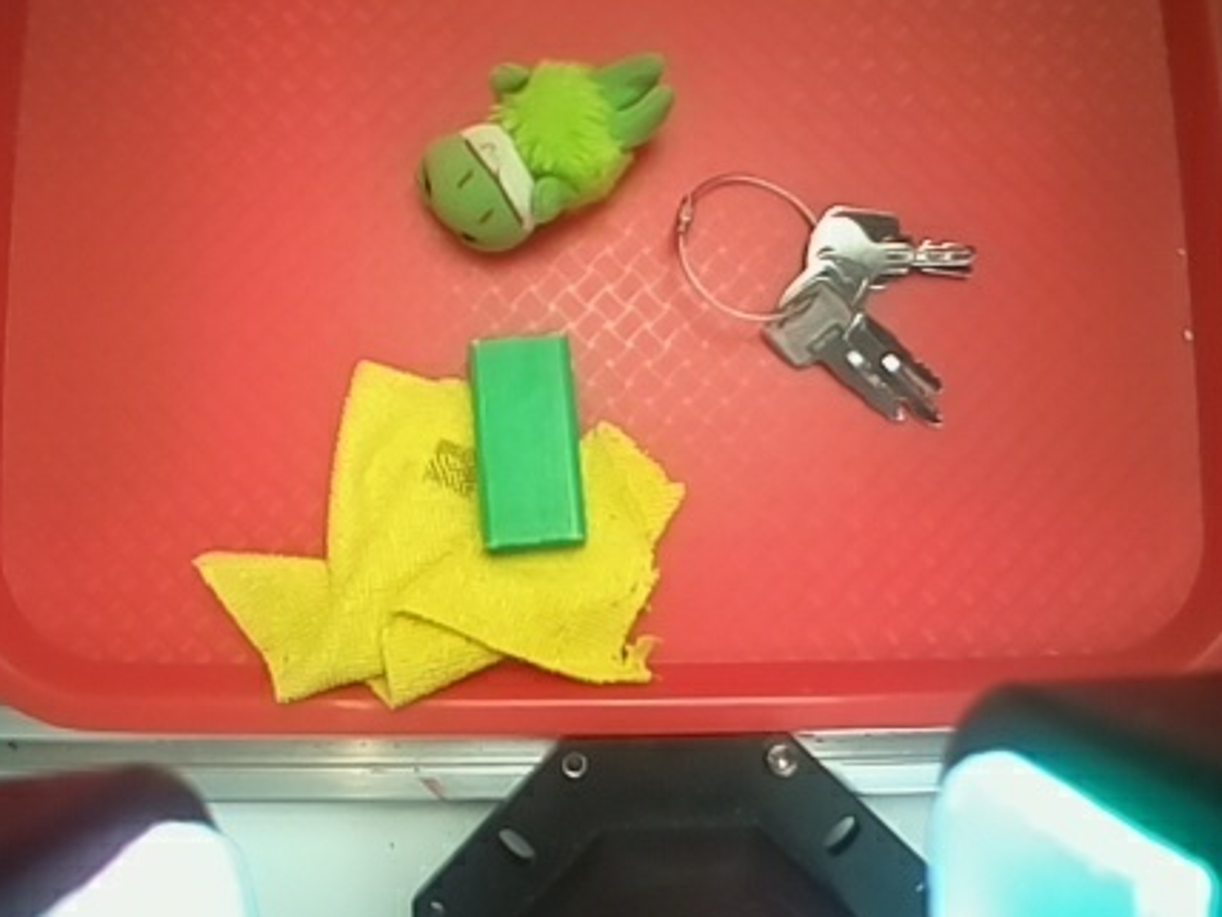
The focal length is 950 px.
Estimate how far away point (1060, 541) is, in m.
0.287
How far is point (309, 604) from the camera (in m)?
0.269
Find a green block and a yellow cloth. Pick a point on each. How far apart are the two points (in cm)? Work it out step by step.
Green block: at (523, 441), depth ~ 26.1 cm
Yellow cloth: at (435, 541), depth ~ 26.6 cm
Difference across the image ~ 3.8 cm
Depth difference = 26.6 - 26.1 = 0.5 cm
Distance = sqrt(difference across the image**2 + depth difference**2) = sqrt(3.8**2 + 0.5**2) = 3.8 cm
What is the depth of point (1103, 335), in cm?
29.2
